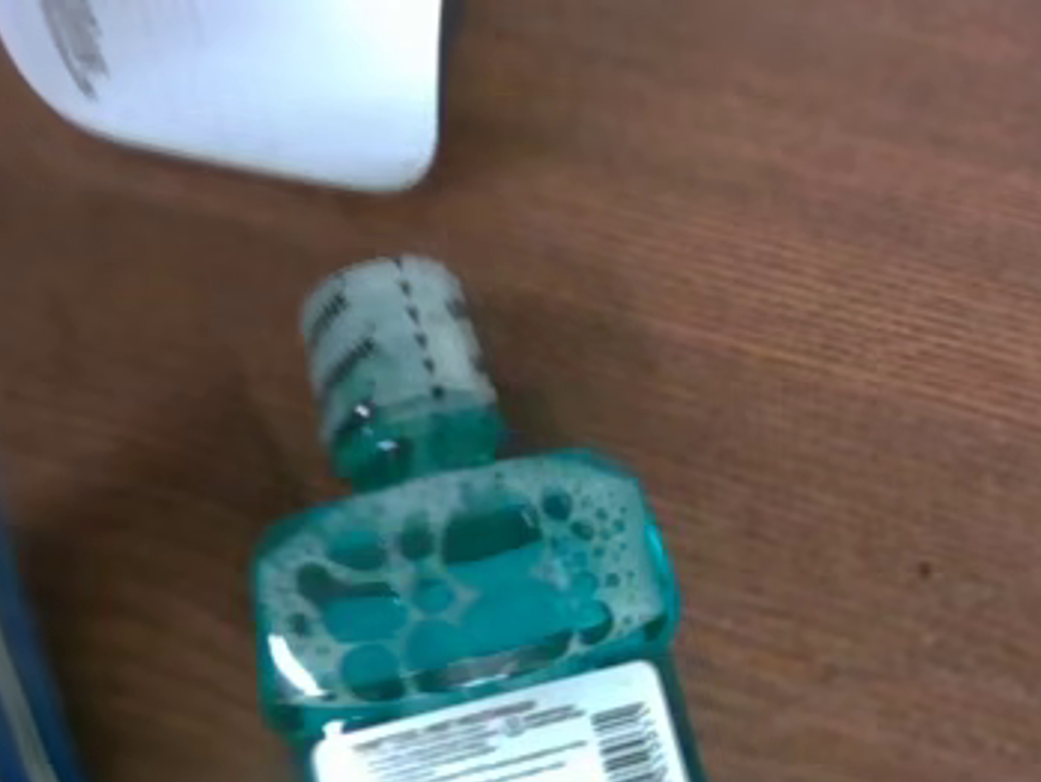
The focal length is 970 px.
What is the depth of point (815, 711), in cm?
19.1
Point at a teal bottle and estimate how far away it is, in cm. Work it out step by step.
Pixel: (466, 595)
Endpoints: (295, 752), (670, 643)
Size in the image = √((670 − 295)² + (752 − 643)²) = 391 px
True size ≈ 6.4 cm
Distance from the camera = focal length × true size / size in the image = 970 × 6.4 / 391 = 15.9 cm
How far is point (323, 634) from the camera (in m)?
0.155
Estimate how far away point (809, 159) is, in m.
0.218
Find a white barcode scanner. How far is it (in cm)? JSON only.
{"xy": [287, 88], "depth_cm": 18.4}
